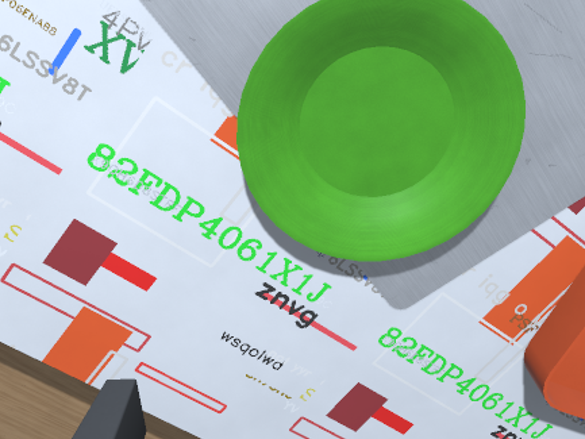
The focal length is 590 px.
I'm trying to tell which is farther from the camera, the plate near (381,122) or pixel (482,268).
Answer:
Pixel (482,268)
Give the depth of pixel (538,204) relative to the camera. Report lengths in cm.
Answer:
Approximately 38.5 cm
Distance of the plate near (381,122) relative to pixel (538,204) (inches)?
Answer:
Approximately 4.9 in
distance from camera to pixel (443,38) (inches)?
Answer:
Approximately 12.6 in
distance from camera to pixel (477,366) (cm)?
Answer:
Approximately 44.7 cm
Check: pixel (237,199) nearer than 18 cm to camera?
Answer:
No
